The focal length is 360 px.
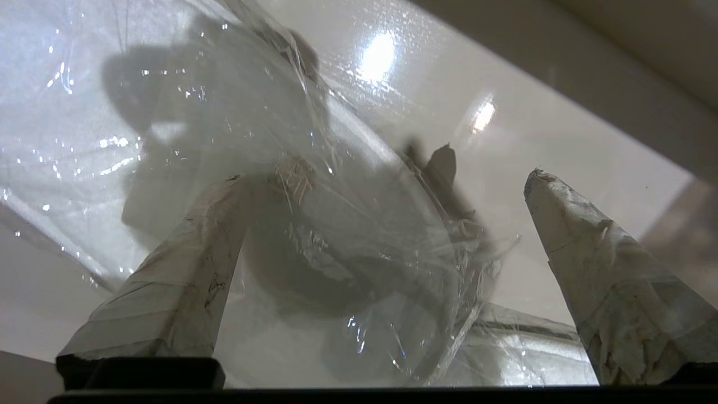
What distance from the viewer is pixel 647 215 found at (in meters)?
0.19

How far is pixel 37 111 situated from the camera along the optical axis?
0.432 feet

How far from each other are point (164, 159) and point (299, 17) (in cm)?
7.7

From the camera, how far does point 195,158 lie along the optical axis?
143 mm

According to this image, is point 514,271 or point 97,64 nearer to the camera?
point 97,64

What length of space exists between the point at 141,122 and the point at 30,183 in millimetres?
47

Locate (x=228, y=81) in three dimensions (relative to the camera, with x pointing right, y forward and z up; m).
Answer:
(-0.054, 0.146, 0.050)

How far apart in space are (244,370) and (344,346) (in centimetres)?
5.2

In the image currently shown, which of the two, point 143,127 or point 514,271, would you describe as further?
point 514,271

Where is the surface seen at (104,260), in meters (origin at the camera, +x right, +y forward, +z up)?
(-0.106, 0.147, -0.024)

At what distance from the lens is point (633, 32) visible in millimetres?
150

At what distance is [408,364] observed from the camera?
0.18 m

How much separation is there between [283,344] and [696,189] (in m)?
0.23

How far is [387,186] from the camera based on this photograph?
6.26 inches

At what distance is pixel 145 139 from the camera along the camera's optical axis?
14.0 centimetres

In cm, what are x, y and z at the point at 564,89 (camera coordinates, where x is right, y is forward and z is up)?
(9.1, 15.9, 5.1)

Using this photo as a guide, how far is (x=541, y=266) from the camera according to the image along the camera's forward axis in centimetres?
19.3

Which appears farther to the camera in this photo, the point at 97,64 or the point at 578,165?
the point at 578,165

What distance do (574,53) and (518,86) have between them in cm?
2.8

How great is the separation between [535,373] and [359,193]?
0.484ft

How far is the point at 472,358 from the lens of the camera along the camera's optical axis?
0.19m
